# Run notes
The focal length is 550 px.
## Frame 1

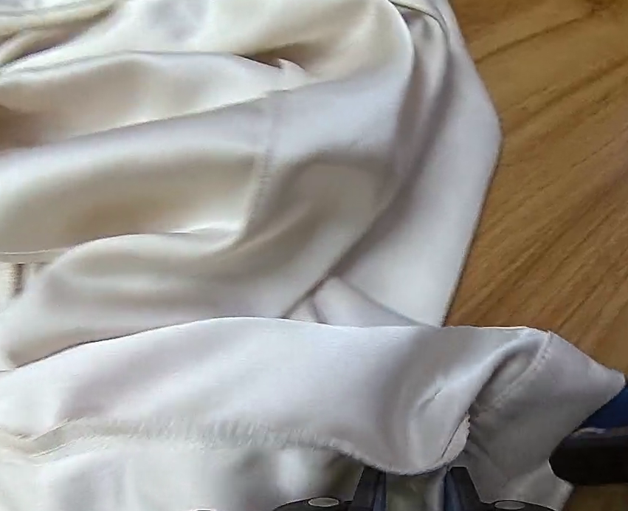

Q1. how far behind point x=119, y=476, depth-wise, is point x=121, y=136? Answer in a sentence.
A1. It's 0.026 m farther away.

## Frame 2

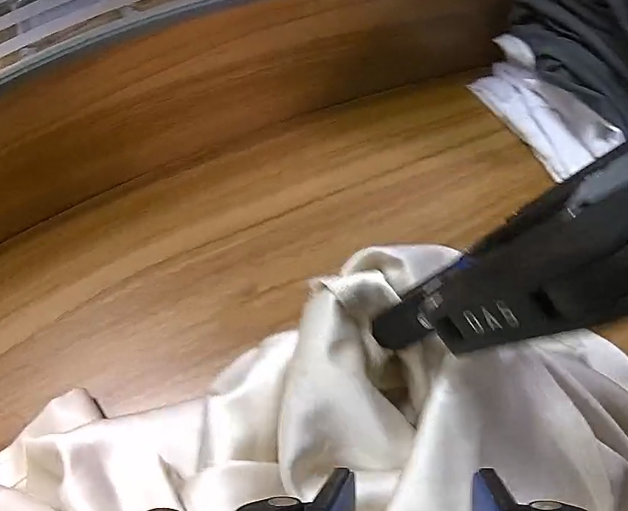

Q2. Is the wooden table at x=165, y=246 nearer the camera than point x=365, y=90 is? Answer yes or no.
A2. Yes

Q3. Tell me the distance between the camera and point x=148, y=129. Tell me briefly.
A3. Depth: 0.442 m.

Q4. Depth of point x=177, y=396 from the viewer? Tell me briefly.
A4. 0.339 m or so.

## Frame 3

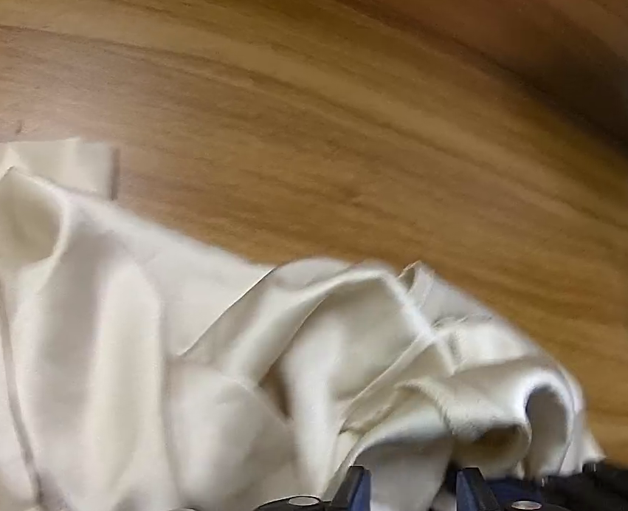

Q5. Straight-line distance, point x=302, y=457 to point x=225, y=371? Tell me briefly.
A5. Roughly 0.047 m in a straight line.

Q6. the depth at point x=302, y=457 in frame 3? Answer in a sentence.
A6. Point x=302, y=457 in frame 3 sits about 0.211 m away.

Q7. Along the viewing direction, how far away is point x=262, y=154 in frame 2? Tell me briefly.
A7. Estimated at 0.476 m.

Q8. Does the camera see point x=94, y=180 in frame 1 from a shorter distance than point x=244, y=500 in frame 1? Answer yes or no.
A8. No

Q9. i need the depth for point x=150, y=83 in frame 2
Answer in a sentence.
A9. Its depth is about 0.413 m.

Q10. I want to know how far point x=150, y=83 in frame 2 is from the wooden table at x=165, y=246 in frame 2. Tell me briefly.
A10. About 0.129 m, straight-line.

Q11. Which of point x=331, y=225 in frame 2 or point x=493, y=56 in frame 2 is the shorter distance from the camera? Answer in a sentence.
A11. Point x=331, y=225 in frame 2 is closer.

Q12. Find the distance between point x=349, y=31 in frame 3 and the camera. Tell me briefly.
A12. Estimated at 0.357 m.

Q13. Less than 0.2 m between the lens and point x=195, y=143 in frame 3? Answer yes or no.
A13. No

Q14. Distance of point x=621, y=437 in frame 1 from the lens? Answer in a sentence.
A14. I'd estimate 0.140 m.

